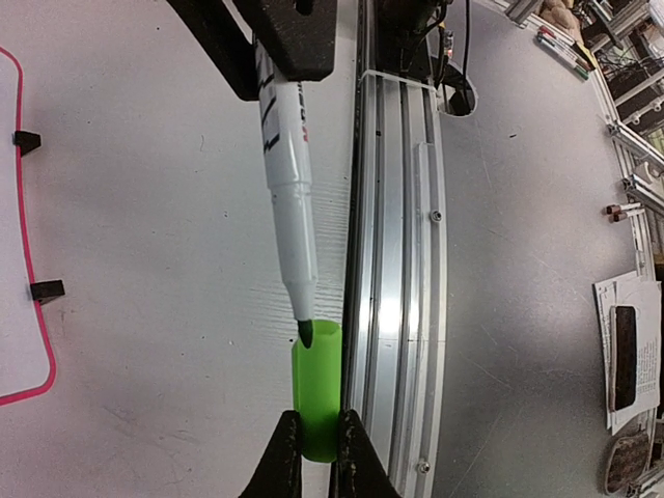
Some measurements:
Input: Report the depth value at the green marker cap at 316,400. No need to be exact.
Output: Approximately 8 centimeters.
Input: The surface at 371,450 or the surface at 385,127, farther from camera?
Output: The surface at 385,127.
Input: Camera distance of the surface at 166,54? No need to be exact.
Output: Approximately 33 centimeters.
Input: Who's closer to the camera, the surface at 284,227 or the surface at 79,377?
Output: The surface at 284,227.
Input: Camera-to-surface at 475,195 range? No need to be exact.
Output: Approximately 37 centimeters.
Input: The surface at 215,433 closer than 60 centimeters to the lens? (Y/N)
Output: Y.
